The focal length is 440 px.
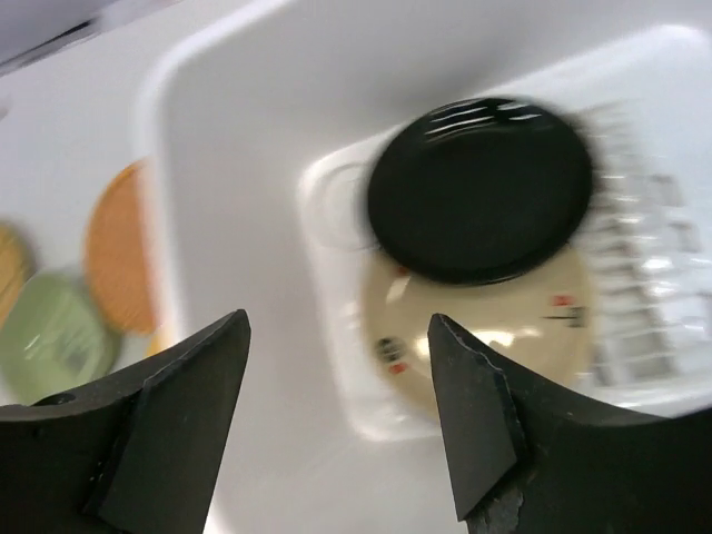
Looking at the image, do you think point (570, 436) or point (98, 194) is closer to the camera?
point (570, 436)

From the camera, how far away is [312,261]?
35.6 cm

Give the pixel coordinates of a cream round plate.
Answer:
[490,334]

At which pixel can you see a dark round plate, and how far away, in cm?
[481, 189], 28.0 cm

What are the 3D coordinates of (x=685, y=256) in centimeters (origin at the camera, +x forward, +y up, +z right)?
(26.4, 1.1, 20.2)

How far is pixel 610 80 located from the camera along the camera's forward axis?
289 mm

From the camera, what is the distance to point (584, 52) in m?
0.292

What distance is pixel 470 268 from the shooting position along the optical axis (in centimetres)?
27.4

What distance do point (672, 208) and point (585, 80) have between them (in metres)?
0.103

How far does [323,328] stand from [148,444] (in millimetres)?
270

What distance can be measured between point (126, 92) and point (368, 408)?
439mm

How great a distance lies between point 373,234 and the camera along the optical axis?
0.302 m

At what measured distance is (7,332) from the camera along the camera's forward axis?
1.582 feet

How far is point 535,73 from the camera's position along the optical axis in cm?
30.6

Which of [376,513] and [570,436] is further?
[376,513]

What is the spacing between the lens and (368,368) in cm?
33.6

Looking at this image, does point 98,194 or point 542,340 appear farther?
point 98,194

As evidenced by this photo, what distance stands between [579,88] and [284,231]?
0.232 m

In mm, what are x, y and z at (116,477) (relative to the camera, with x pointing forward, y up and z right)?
(68, -32, -38)
